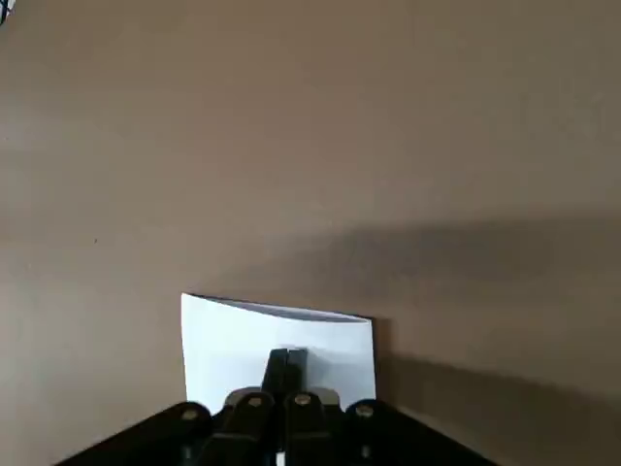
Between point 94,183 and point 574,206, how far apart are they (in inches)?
13.14

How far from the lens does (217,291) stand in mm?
214

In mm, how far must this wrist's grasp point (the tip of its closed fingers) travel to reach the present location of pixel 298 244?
55

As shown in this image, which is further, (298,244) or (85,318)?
(85,318)

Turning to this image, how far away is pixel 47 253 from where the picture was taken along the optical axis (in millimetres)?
392

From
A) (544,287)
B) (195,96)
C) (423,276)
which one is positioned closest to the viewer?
(544,287)

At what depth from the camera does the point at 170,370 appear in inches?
9.64

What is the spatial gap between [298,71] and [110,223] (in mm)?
207

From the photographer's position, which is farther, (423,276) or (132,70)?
(132,70)

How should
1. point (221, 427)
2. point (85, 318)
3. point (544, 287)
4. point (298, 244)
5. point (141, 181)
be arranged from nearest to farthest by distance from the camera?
point (221, 427) < point (544, 287) < point (298, 244) < point (141, 181) < point (85, 318)

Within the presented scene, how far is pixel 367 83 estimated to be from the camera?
0.155 m

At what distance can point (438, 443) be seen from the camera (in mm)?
88

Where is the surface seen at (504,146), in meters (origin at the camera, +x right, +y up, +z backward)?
(0.064, 0.029, -0.124)

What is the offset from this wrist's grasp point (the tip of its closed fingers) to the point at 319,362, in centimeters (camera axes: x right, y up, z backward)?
(1.2, -0.1, -0.8)

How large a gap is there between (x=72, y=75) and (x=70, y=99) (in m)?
0.021

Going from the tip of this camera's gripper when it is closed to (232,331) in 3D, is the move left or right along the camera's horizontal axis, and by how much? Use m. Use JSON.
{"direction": "left", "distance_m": 0.033}

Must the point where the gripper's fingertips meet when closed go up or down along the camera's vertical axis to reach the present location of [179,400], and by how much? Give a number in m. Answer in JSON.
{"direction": "down", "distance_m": 0.051}

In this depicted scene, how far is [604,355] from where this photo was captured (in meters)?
0.109

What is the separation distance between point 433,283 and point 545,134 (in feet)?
0.202

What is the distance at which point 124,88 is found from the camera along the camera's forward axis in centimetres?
28.0

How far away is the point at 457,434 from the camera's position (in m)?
0.135

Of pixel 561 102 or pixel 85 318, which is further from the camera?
pixel 85 318

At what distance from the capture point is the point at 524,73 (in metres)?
0.120

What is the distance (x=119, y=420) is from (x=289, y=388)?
247 millimetres

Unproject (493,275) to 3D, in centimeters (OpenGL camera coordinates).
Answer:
(6.2, -1.4, -12.7)

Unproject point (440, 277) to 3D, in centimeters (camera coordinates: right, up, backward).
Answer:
(4.7, -1.6, -13.8)

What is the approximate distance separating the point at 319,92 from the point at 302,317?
10.3 centimetres
